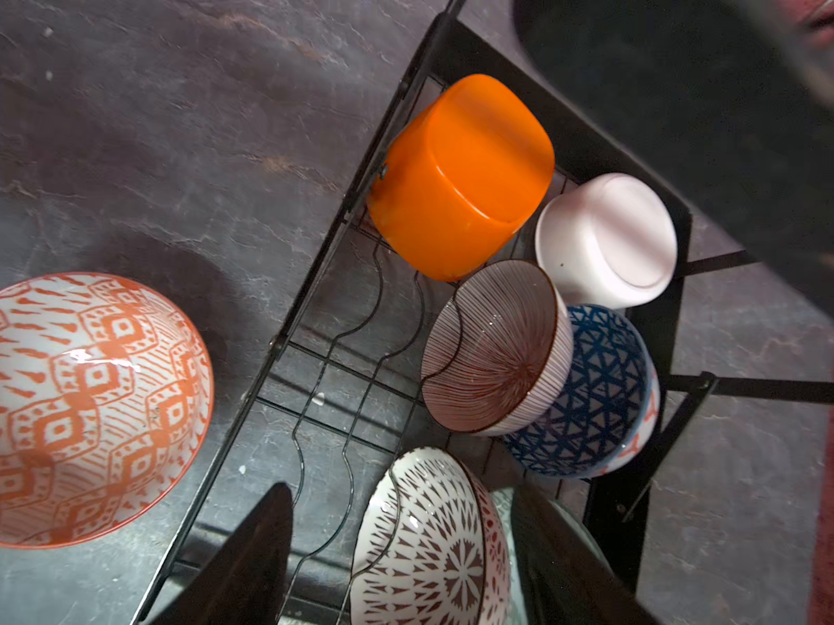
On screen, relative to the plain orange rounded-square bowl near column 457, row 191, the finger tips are lower.
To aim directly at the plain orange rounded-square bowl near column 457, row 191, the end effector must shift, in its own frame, up.
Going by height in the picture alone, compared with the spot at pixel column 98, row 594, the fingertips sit higher.
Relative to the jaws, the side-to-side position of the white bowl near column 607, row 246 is 155 mm to the right.
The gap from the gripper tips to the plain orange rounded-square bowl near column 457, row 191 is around 154 mm.
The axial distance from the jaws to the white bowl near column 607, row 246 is 194 mm.
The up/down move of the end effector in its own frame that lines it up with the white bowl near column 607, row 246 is 8 mm up.
